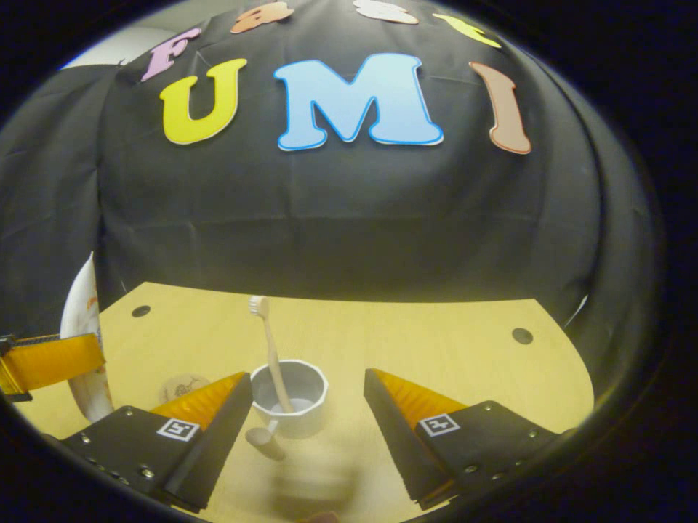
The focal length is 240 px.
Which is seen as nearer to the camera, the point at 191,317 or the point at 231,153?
the point at 191,317

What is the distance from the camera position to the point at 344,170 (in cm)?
46.4

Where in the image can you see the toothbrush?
(270,349)

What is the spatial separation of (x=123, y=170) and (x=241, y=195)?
540 millimetres

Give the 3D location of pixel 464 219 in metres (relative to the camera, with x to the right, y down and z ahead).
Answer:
(0.262, -0.107, 0.474)

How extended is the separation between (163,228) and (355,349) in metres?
0.656

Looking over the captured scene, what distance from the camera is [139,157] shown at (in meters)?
0.451

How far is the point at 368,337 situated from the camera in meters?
0.390

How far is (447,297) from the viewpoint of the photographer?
0.547 metres

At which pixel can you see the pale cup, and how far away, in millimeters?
(306, 418), 162 millimeters

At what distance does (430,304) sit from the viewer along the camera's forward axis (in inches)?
19.15

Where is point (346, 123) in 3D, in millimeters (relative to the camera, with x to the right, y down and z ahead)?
(9, -334, 424)

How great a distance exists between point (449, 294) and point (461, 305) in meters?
0.067

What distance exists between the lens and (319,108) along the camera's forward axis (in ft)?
1.356

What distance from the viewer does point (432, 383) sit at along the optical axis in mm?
281

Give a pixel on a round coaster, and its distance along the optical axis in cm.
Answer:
[183, 385], 22.9 cm

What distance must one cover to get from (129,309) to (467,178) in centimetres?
87.9

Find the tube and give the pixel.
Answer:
[81, 319]

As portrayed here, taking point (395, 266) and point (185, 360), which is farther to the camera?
point (395, 266)

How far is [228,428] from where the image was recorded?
76 mm

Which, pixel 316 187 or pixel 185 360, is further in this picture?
pixel 316 187
